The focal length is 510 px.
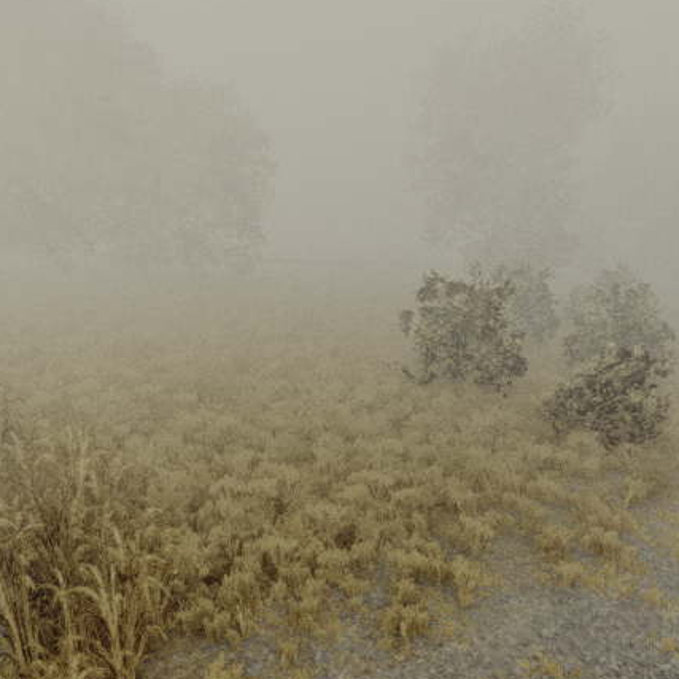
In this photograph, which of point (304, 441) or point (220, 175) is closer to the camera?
point (304, 441)

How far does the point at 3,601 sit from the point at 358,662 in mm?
3721

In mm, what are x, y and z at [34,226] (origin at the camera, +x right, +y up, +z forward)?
(-15790, 5716, 26437)

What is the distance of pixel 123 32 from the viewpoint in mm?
30486

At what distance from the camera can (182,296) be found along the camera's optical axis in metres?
26.3

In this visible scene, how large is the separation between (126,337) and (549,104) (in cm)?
2933

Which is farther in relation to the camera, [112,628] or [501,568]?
[501,568]

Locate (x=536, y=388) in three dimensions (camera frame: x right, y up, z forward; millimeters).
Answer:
(5980, -1564, 15588)

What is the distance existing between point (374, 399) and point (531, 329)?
11483 mm

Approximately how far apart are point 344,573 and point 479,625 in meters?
1.89

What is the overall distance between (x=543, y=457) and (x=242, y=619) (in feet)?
24.0

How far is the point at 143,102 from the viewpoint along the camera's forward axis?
30791 mm

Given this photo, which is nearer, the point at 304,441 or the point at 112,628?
the point at 112,628

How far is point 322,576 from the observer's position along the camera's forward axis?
6.63 meters

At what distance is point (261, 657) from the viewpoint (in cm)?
531

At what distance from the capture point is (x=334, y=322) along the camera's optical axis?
23.0 m

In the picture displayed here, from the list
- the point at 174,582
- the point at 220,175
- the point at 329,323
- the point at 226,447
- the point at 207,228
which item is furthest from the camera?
the point at 207,228

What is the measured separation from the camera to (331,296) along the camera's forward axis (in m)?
31.4

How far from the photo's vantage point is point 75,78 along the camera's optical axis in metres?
26.9

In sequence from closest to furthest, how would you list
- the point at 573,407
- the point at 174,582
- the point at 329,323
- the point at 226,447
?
1. the point at 174,582
2. the point at 226,447
3. the point at 573,407
4. the point at 329,323

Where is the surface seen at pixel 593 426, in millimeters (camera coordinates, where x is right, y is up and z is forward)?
(6520, -2299, 13112)

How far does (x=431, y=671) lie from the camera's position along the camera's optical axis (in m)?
5.32
